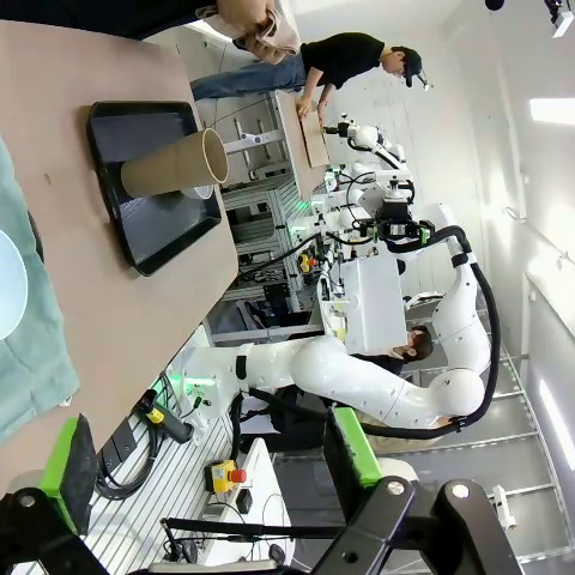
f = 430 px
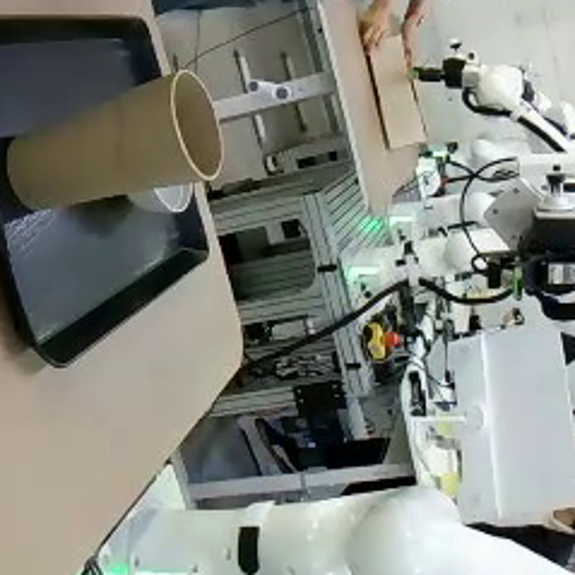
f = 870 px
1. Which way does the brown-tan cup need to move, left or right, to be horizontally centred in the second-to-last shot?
right
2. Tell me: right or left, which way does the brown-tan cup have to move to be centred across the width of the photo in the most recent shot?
right
